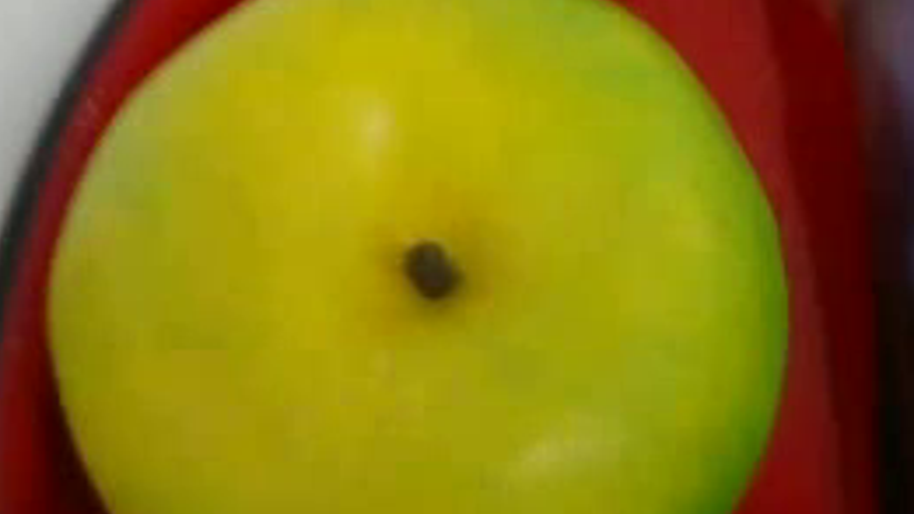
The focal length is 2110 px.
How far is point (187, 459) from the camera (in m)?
0.22
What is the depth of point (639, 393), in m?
0.22
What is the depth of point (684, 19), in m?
0.29
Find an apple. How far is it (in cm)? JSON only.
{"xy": [421, 316], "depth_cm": 21.8}
